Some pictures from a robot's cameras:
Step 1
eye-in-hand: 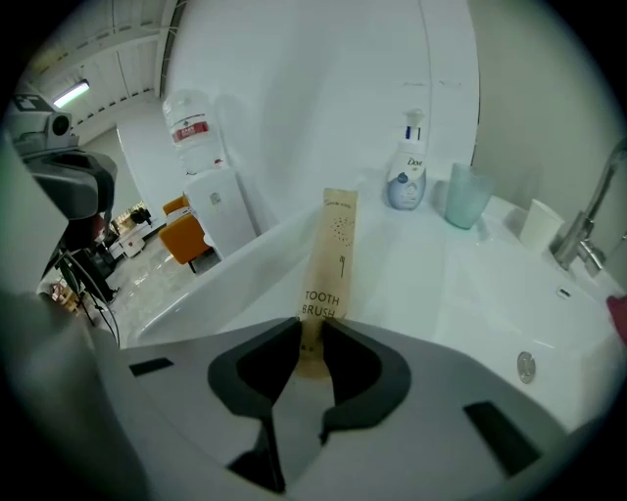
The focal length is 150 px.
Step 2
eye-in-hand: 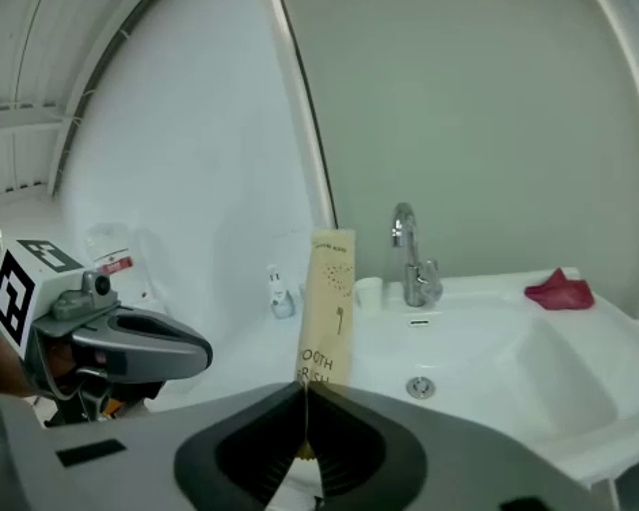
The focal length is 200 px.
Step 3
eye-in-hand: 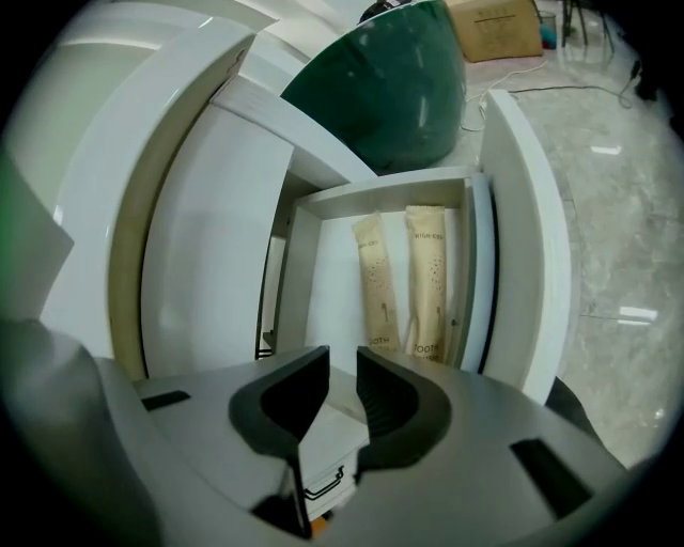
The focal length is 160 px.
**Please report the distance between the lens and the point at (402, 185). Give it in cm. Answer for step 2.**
65.9 cm.

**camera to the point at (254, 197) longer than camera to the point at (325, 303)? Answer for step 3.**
No.

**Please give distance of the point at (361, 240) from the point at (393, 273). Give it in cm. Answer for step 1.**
6.1 cm.

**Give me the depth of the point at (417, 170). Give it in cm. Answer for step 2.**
63.3 cm.

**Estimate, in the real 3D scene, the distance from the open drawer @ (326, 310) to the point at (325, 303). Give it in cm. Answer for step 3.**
1.0 cm.

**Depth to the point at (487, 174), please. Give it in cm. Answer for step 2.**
55.8 cm.

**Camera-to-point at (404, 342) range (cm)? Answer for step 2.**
46.0 cm.

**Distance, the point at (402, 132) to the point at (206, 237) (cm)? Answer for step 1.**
113.8 cm.

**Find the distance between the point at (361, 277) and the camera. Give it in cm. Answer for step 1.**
14.7 cm.

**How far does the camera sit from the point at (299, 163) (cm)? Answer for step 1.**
47.2 cm.

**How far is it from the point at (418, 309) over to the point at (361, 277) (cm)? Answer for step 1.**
6.3 cm.

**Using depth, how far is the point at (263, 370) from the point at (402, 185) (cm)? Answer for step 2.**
68.0 cm.

